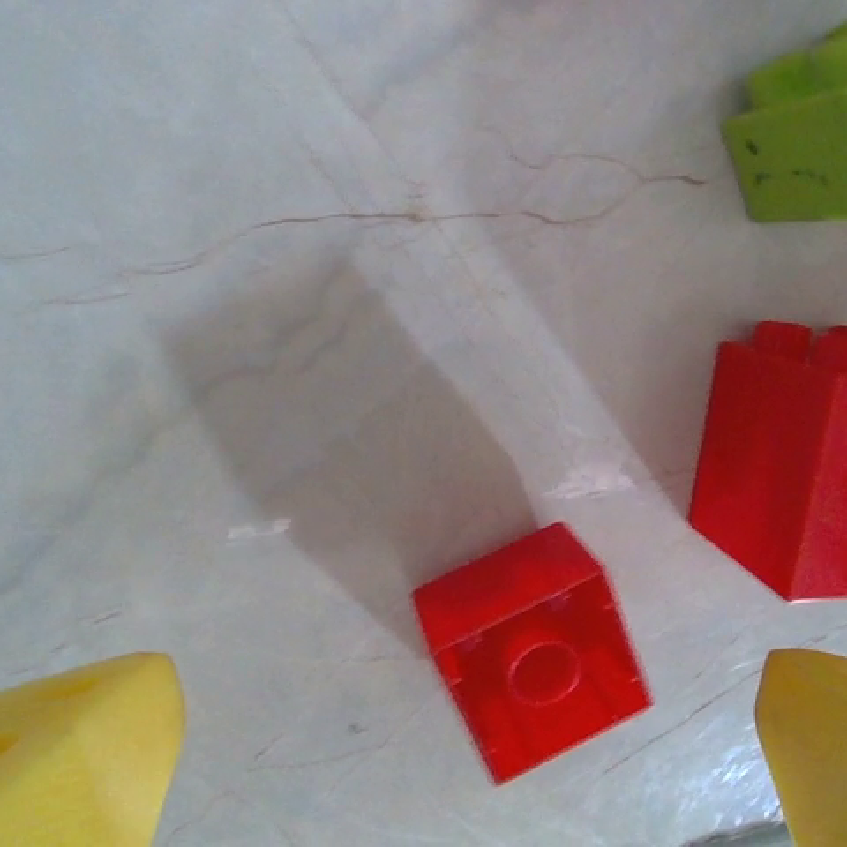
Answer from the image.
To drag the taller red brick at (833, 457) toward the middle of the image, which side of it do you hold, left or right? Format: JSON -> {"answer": "left"}
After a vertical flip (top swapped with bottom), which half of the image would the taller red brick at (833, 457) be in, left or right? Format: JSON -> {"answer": "right"}
